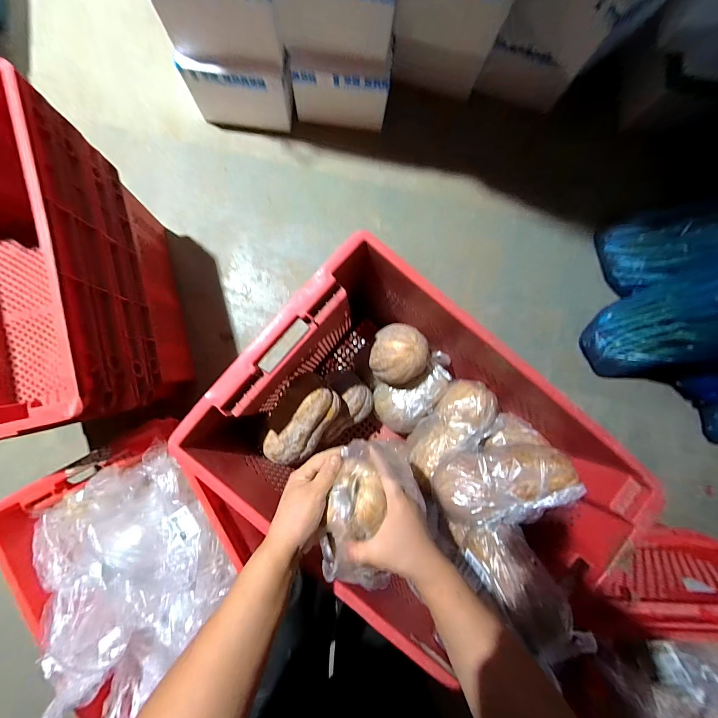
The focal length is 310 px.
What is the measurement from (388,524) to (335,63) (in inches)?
45.81

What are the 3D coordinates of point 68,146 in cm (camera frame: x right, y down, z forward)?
(-58.3, -42.6, 62.8)

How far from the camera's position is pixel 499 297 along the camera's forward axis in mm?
1172

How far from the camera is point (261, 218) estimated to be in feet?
3.471

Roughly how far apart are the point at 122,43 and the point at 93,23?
10.7 centimetres

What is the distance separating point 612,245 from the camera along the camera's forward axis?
1123 millimetres

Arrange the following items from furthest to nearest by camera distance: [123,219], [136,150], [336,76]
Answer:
1. [136,150]
2. [336,76]
3. [123,219]

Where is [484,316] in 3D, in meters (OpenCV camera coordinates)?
(0.491, -0.164, 1.221)

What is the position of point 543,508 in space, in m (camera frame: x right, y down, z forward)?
(0.272, 0.220, 0.460)

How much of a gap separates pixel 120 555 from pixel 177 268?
804 millimetres

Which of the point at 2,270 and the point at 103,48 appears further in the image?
the point at 103,48

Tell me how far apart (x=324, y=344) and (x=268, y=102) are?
0.824 meters

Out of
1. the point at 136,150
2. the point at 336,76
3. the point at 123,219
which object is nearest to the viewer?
the point at 123,219

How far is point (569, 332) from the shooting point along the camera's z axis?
1099mm

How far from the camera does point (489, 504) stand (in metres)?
0.477

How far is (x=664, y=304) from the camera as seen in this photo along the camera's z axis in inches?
37.61

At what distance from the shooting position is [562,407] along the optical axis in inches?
18.24

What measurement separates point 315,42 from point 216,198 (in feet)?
1.721

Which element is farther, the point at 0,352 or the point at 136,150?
the point at 136,150

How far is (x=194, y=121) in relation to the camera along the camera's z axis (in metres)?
1.059

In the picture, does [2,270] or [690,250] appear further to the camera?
[690,250]

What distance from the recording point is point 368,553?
0.349 metres

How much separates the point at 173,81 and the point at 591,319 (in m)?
1.653
